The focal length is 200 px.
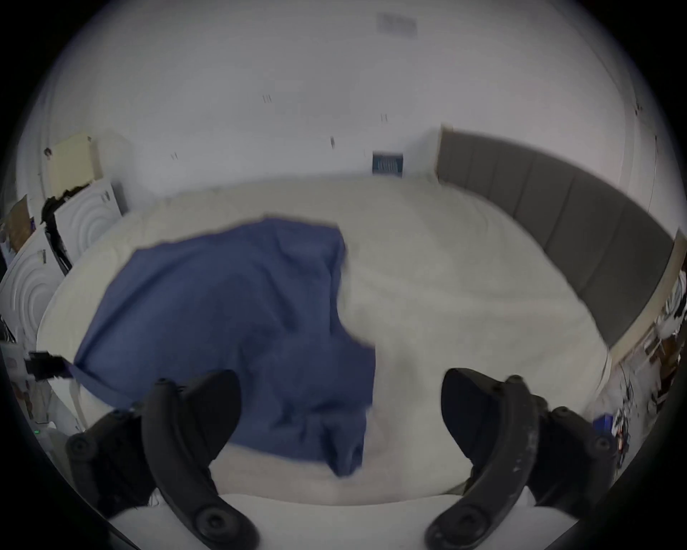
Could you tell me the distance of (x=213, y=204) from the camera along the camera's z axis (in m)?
0.66

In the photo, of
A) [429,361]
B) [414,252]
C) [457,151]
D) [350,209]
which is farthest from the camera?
[457,151]

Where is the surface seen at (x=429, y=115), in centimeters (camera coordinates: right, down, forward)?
(47.6, -88.9, 83.2)

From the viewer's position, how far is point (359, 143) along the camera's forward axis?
3.086 ft

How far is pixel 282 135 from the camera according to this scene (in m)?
0.87

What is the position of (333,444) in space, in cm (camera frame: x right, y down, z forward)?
(-1.0, 16.9, 15.9)

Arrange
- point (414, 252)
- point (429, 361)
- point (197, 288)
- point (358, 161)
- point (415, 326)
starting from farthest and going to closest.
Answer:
point (358, 161) > point (414, 252) > point (197, 288) > point (415, 326) > point (429, 361)

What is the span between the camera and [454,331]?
0.839ft

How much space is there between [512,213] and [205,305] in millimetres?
823

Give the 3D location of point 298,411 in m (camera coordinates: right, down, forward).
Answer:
(-0.049, 0.146, 0.184)

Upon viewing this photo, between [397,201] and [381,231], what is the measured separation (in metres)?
0.23

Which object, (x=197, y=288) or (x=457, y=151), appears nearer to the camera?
(x=197, y=288)

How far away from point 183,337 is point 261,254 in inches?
8.59

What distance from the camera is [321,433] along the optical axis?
16.8 cm

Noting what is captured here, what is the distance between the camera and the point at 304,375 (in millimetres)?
216

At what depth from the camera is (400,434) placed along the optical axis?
0.540 ft

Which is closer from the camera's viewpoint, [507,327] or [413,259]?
[507,327]

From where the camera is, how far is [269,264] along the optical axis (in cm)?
36.5

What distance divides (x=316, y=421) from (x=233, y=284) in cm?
26.2

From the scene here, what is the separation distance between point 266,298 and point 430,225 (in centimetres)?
42.4

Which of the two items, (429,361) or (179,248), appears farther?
(179,248)

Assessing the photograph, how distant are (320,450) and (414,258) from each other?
1.140ft

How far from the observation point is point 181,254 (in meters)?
0.39
